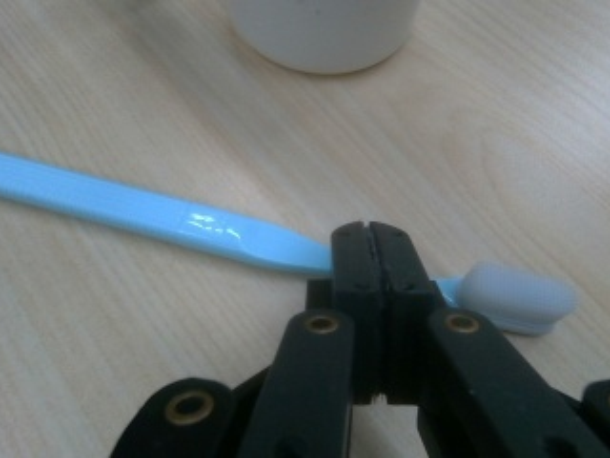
the toothbrush at pixel (115, 205) camera distance ... 5 inches
point (286, 31) distance from lens ... 5 inches
nearer the camera, point (456, 84) or point (551, 407) ... Point (551, 407)
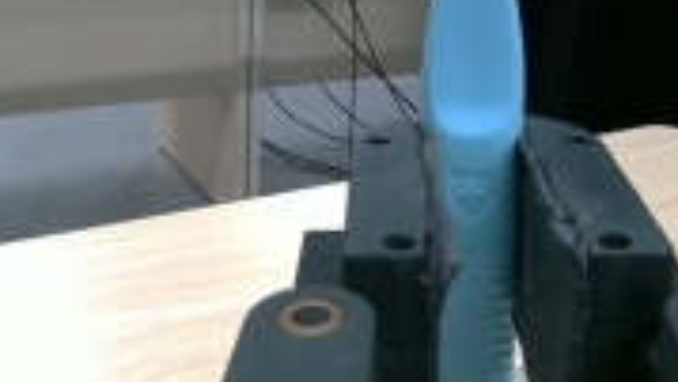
point (142, 141) camera distance ... 75 inches
point (274, 13) distance from lens ... 60 inches
nearer the camera, point (176, 119) or point (210, 77) ... Point (210, 77)
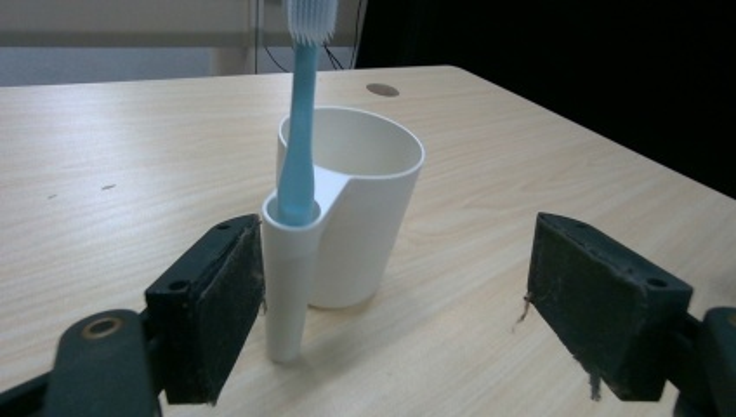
point (238, 171) camera distance ... 12 inches
the slim side tube at pixel (289, 278) distance from lens ... 6 inches
nearer the camera, the blue toothbrush at pixel (299, 122) or point (44, 56) ... The blue toothbrush at pixel (299, 122)
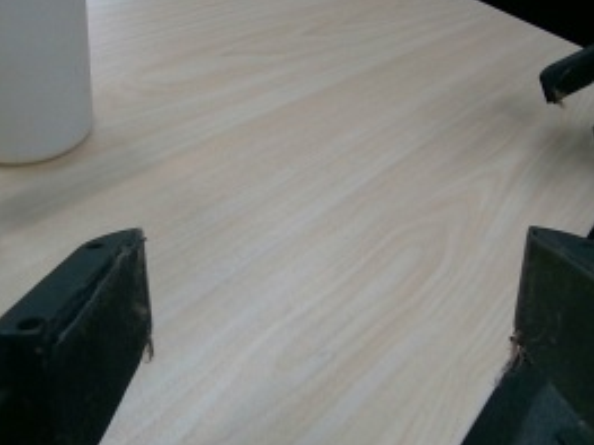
point (159, 175) camera distance ... 10 inches
point (179, 364) distance from lens ... 7 inches
nearer the camera, the cup at pixel (21, 50) or point (461, 125) ... The cup at pixel (21, 50)
